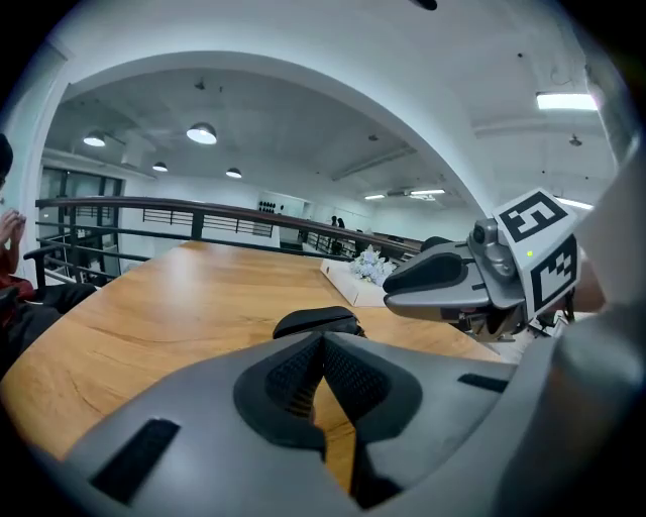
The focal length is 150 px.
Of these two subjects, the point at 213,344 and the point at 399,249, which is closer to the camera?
the point at 213,344

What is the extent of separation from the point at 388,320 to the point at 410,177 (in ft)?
17.308

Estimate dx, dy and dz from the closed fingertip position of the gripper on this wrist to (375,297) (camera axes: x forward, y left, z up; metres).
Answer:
(0.344, -0.162, -0.069)

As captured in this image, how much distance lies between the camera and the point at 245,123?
2757 millimetres

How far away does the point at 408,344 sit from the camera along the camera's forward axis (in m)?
0.304

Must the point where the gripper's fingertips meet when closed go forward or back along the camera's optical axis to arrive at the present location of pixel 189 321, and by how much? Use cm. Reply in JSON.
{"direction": "forward", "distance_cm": 10.6}

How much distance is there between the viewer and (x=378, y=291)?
0.455 meters

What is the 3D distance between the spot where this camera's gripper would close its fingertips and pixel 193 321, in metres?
0.276

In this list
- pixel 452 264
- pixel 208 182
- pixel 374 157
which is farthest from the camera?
pixel 208 182

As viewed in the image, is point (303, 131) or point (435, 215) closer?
point (303, 131)

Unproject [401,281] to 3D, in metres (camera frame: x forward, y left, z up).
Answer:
(0.172, -0.096, -0.028)

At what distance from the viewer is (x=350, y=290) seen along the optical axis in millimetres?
465

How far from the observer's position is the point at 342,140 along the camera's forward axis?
10.795 ft

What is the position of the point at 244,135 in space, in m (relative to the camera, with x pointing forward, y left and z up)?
(3.262, 2.109, 3.373)

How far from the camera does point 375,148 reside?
333.7 centimetres

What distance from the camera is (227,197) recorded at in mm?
4798

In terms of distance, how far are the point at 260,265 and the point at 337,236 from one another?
69.2cm

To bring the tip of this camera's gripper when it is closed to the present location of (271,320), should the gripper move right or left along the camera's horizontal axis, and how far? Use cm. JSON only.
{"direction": "left", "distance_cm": 11.4}

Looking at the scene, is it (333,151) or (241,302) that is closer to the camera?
(241,302)

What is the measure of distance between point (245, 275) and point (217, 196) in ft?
19.232

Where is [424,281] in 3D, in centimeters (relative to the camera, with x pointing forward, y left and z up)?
(17.0, -12.9, -2.9)

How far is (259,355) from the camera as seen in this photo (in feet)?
0.247

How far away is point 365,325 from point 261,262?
19.85 inches

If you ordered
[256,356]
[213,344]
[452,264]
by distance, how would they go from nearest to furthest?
[256,356]
[452,264]
[213,344]

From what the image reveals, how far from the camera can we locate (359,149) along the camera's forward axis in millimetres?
3551

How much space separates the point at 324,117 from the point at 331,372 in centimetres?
391.4

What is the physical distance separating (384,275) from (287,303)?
324 mm
